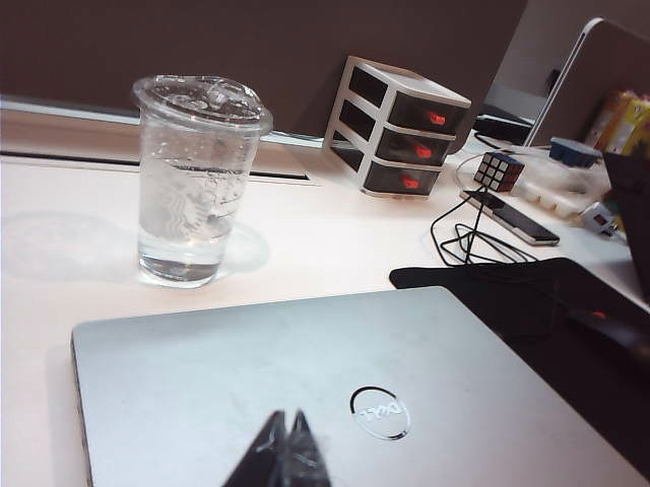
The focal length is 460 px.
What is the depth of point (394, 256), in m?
0.532
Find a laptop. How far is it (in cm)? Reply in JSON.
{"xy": [181, 388], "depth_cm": 26.1}
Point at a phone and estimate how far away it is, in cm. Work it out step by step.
Pixel: (526, 228)
Opposite edges: (467, 190), (551, 245)
Size in the image = sqrt((551 - 467)^2 + (245 - 190)^2) = 100 px
True size: about 16.7 cm
Distance from the camera = focal length * true size / size in the image = 460 * 16.7 / 100 = 76.8 cm
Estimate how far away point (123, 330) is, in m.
0.286
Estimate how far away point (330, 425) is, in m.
0.270
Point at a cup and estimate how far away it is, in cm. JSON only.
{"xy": [204, 124], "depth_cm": 29.5}
